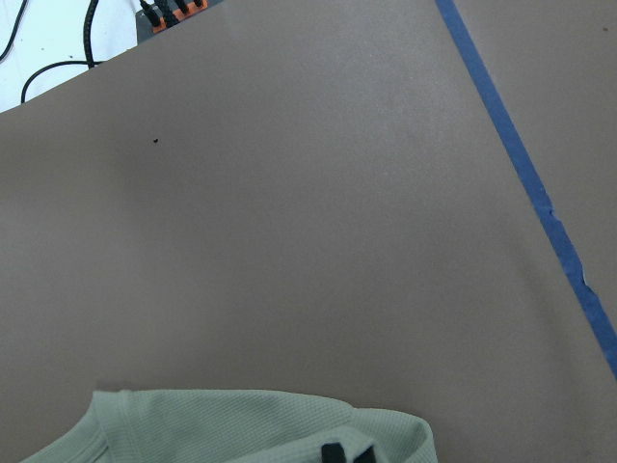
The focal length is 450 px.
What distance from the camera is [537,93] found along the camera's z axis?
27.1cm

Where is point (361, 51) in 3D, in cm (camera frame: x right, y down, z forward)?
(3.5, -12.0, 30.0)

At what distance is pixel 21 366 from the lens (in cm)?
31.5

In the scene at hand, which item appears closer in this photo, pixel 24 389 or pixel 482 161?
pixel 482 161

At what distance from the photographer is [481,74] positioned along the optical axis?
280 mm

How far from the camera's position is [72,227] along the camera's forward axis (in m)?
0.325

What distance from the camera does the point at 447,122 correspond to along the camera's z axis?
28.0 cm

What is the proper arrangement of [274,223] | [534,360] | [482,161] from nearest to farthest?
[534,360] → [482,161] → [274,223]

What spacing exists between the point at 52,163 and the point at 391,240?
0.260 meters

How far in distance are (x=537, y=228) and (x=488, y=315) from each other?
0.192 feet

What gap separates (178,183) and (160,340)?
107 millimetres

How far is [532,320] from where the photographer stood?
9.91 inches

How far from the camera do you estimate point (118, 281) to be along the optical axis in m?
0.311

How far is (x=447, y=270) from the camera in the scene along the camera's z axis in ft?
0.872

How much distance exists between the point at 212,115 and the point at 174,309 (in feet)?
0.450

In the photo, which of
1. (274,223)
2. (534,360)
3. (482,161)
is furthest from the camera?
(274,223)

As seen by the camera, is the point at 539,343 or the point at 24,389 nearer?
the point at 539,343

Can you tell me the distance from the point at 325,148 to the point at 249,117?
0.196 ft

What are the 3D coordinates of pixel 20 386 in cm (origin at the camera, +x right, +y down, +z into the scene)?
(-20.3, 11.0, 31.2)

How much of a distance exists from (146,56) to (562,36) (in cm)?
28.6

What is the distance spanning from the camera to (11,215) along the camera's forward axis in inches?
13.30

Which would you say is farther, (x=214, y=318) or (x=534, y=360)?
(x=214, y=318)

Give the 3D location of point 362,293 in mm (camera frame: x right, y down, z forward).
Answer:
(33, 39, 274)
